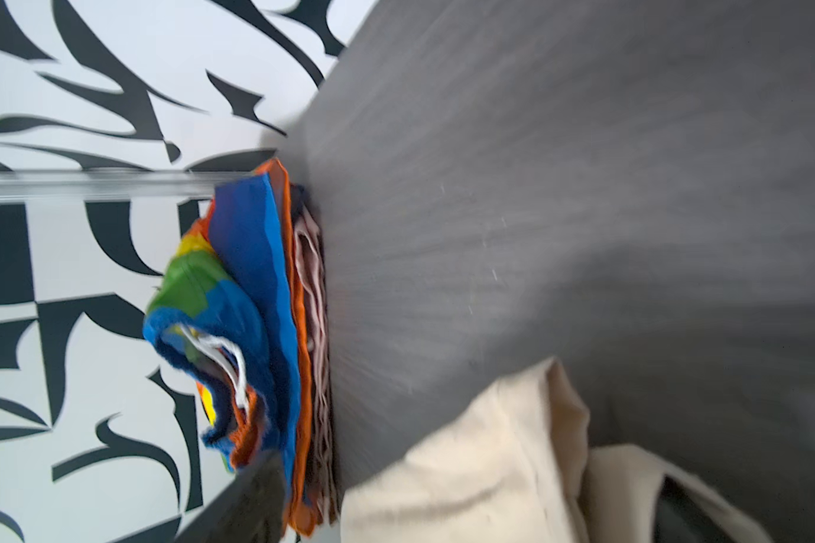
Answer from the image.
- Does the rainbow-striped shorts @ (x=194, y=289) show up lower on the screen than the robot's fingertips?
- No
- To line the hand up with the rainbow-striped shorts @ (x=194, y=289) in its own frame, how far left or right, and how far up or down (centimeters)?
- Left 24.2 cm / down 11.9 cm
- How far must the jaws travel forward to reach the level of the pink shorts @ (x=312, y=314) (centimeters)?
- 24.0 cm
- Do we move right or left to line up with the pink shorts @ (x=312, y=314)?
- Left
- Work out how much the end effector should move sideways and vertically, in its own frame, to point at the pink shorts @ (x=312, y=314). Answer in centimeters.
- Left 13.0 cm / down 13.5 cm
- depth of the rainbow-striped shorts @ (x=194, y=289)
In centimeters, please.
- 37.2 cm
